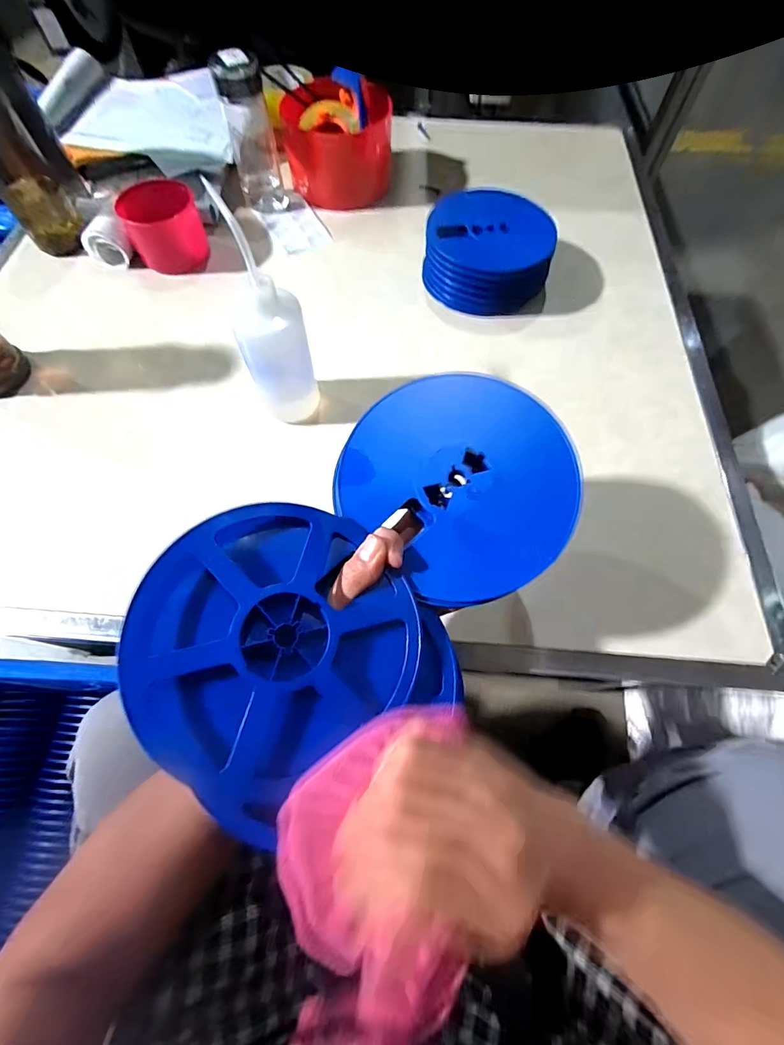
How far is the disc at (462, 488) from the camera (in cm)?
31.1
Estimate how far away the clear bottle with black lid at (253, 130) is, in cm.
64.3
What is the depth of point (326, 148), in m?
0.639
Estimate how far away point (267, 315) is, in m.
0.408
